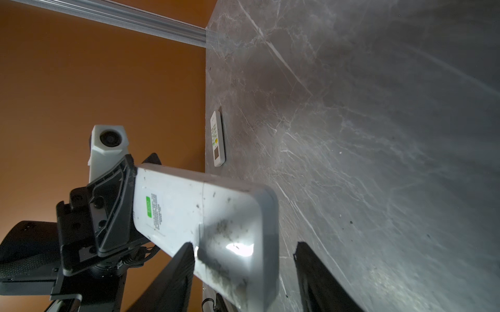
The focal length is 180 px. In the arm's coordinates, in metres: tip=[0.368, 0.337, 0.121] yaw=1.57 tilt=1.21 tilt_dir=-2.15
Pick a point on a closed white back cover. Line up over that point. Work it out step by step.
Closed white back cover: at (237, 216)
Going straight down, the gripper lands at: (242, 251)
Offset right in the image ≈ 0.018 m (as if seen from straight overhead; perspective puts the point's pixel left of the landing spot)
Offset up in the image ≈ 0.023 m
Image right, in the arm's axes = (cos(yaw), sin(yaw)) = (cos(1.57), sin(1.57)) = (0.001, 1.000)
Image up, in the arm's axes = (-sin(yaw), cos(yaw)) = (-1.000, 0.001)
Move = offset right · image right + offset up · image up = 0.018 · (0.001, 1.000) + 0.023 · (-1.000, 0.001) = (-0.023, 0.018) m
Target = tip + move = (0.368, 0.337) + (-0.023, 0.018) = (0.345, 0.355) m
Distance to move = √((-0.023)² + 0.018²) = 0.029 m
Lined up to begin with (within 0.02 m)? 0.029 ≥ 0.02, so no
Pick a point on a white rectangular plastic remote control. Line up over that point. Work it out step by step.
White rectangular plastic remote control: at (189, 210)
Going straight down, the gripper lands at: (242, 251)
Offset right in the image ≈ -0.015 m
Offset up in the image ≈ 0.020 m
Image right, in the arm's axes = (cos(yaw), sin(yaw)) = (cos(1.57), sin(1.57)) = (0.001, 1.000)
Image up, in the arm's axes = (-sin(yaw), cos(yaw)) = (-1.000, 0.001)
Move = offset right · image right + offset up · image up = -0.015 · (0.001, 1.000) + 0.020 · (-1.000, 0.001) = (-0.020, -0.015) m
Target = tip + move = (0.368, 0.337) + (-0.020, -0.015) = (0.348, 0.322) m
Distance to move = √((-0.020)² + (-0.015)²) = 0.025 m
Lined up to begin with (within 0.02 m)? 0.025 ≥ 0.02, so no
